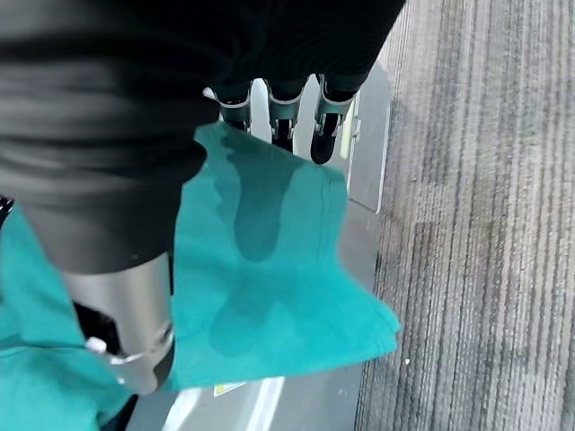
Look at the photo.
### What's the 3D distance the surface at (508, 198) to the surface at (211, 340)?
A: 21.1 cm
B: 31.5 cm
B

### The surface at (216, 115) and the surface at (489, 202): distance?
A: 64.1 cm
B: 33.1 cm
B

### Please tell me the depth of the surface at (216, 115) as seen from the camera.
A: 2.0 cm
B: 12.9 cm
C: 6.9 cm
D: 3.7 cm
C

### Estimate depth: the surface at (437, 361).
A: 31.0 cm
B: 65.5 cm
A

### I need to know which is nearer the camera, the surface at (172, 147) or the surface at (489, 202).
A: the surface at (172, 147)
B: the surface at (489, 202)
A

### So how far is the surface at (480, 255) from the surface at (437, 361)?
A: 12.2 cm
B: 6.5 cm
A

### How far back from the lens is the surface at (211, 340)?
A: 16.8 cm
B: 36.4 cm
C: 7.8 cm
A

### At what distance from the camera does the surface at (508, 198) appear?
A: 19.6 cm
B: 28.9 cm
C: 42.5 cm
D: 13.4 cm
B

